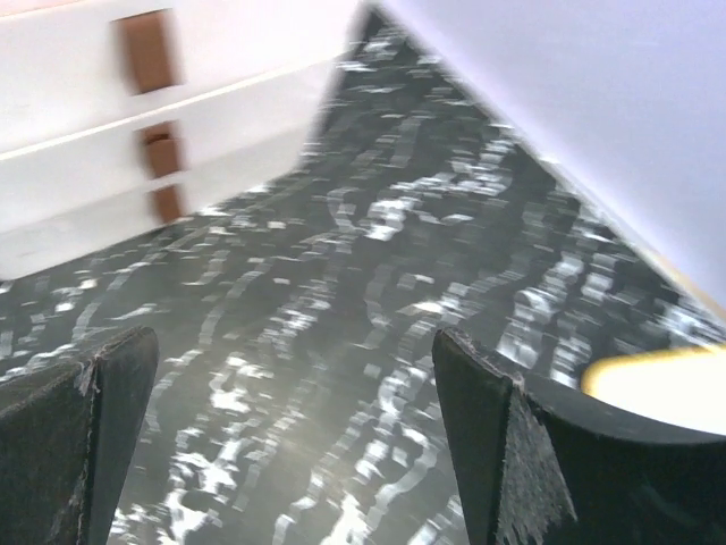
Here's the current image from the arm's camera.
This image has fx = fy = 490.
which of pixel 203,128 and pixel 610,44 does the camera see from farther away
Reply in plain English. When pixel 203,128 and pixel 610,44 are compared by camera distance, the farther is pixel 610,44.
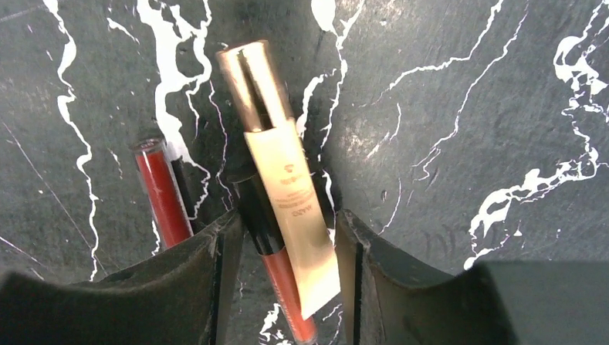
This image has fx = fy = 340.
which of pixel 144,51 and pixel 245,268 does the camera see from farther away
Reply in plain English. When pixel 144,51 and pixel 245,268 are compared by camera distance, the farther is pixel 245,268.
